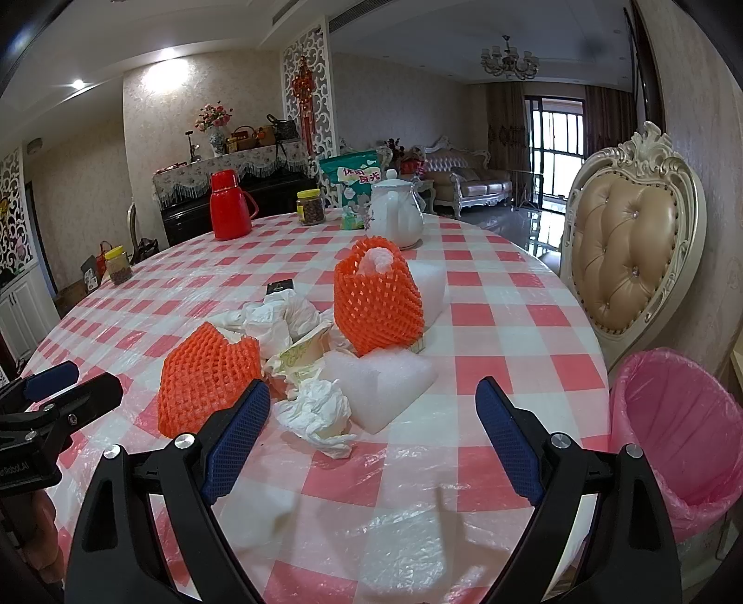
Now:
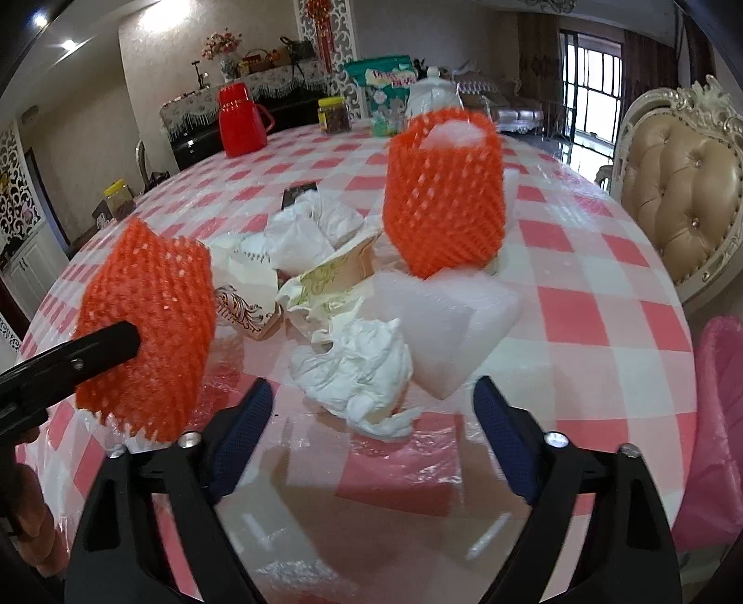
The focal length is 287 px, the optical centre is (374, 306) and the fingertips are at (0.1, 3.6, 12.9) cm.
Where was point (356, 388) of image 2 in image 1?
[312, 419]
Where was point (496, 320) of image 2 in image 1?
[408, 381]
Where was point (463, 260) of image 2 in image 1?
[391, 342]
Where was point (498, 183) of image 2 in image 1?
[407, 291]
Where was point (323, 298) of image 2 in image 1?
[294, 368]
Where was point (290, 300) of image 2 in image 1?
[274, 369]
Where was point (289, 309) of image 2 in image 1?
[273, 375]
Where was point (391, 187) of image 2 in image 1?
[336, 297]
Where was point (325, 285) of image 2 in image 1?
[296, 360]
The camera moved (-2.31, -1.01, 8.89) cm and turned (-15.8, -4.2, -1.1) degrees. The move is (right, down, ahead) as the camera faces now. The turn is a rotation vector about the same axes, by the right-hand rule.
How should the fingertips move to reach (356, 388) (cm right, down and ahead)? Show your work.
In image 1: (312, 419)
Lens distortion: too large to triangulate
Depth by eye ≈ 11.2 cm
Right of the camera = (x − centre x) × depth ÷ focal length = (356 − 374) × 11.2 ÷ 287 = -0.7 cm
Down from the camera = (y − centre y) × depth ÷ focal length = (388 − 306) × 11.2 ÷ 287 = 3.2 cm
Offset = (right, down, depth) − fingertips = (-0.7, 3.2, 11.2) − (0.1, 3.6, 12.9) = (-0.8, -0.4, -1.7) cm
Between the fingers? yes
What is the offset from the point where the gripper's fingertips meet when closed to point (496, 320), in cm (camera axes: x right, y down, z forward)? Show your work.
In image 1: (408, 381)
Lens distortion: too large to triangulate
Depth by eye ≈ 15.7 cm
Right of the camera ≈ 7.2 cm
Down from the camera ≈ 0.8 cm
Offset = (right, down, depth) − fingertips = (7.2, 0.8, 15.7) − (0.1, 3.6, 12.9) = (7.1, -2.8, 2.8) cm
Between the fingers? no
